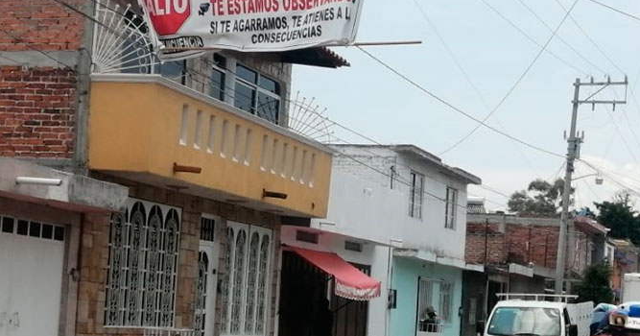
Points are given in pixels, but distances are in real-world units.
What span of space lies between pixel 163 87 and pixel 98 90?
970mm

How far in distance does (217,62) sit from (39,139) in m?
5.43

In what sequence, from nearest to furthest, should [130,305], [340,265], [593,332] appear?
[593,332] → [130,305] → [340,265]

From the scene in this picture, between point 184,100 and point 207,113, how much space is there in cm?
95

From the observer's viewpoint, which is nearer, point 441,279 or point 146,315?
point 146,315

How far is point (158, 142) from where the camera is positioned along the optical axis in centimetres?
1764

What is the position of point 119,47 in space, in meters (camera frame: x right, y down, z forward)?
(-3.05, -1.84, 18.14)

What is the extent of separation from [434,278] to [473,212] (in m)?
22.8

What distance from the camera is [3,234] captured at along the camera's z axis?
53.1 ft

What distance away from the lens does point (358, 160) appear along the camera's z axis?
116 ft

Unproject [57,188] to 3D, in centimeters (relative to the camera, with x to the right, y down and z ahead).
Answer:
(-344, 27, 1548)

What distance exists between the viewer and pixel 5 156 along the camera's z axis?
17384 millimetres

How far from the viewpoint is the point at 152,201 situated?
787 inches

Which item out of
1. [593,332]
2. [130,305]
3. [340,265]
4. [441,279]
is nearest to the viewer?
[593,332]

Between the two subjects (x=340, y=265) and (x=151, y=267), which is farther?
(x=340, y=265)

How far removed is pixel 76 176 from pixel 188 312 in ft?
19.7

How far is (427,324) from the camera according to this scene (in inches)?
1374

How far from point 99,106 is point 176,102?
1.20 metres

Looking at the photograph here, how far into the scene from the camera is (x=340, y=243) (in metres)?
29.7

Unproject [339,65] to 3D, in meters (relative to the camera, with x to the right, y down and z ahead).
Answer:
(0.40, -2.13, 25.15)

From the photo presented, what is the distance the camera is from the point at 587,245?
2610 inches

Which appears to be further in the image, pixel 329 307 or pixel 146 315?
pixel 329 307

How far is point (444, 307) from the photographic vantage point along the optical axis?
40110 mm
